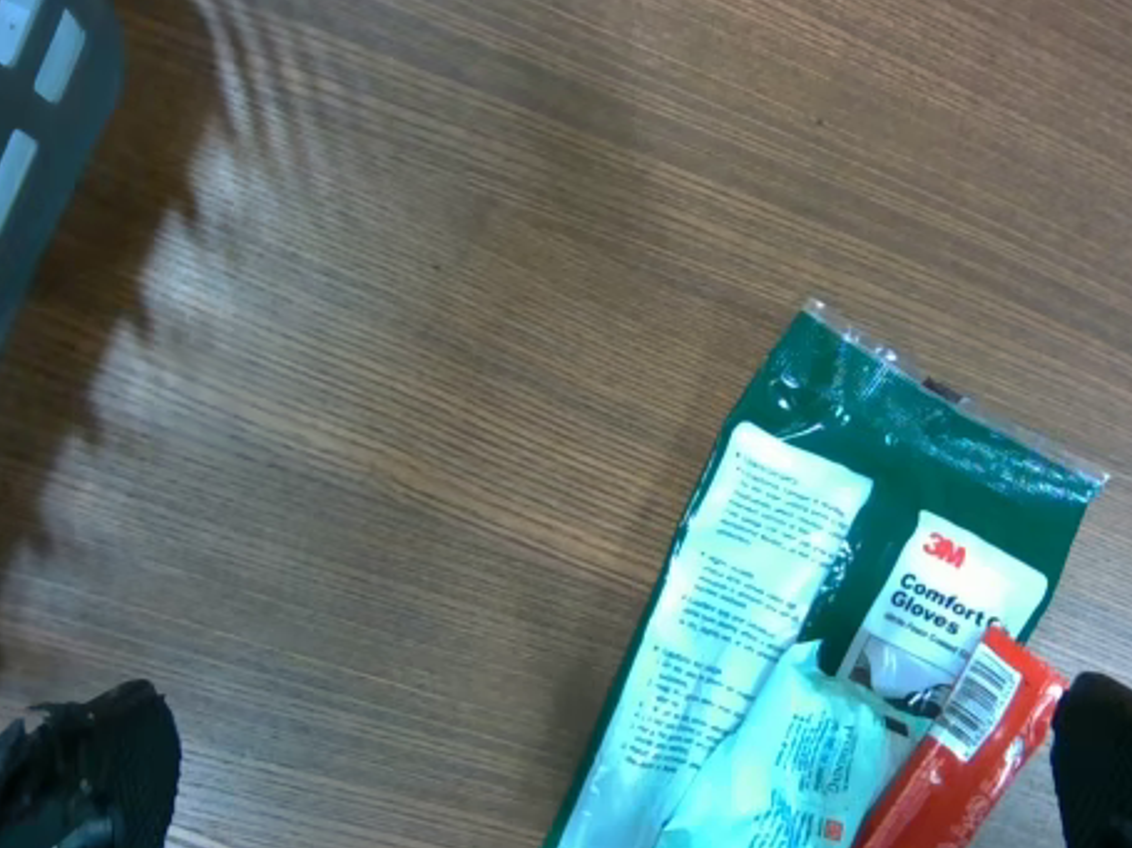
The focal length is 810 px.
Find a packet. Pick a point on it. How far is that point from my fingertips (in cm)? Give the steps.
Where the fingertips would meet: pixel (626, 725), depth ~ 9.5 cm
Packet: pixel (983, 739), depth ~ 24.1 cm
Forward = object depth - fingertip depth = 24.1 - 9.5 = 14.6 cm
Right of the fingertips ~ 10.6 cm
Down from the fingertips ~ 5.6 cm
Straight-line distance = sqrt(forward**2 + right**2 + down**2) = sqrt(14.6**2 + 10.6**2 + 5.6**2) = 18.9 cm
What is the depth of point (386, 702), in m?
0.261
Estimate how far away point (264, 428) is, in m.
0.253
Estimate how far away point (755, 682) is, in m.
0.265
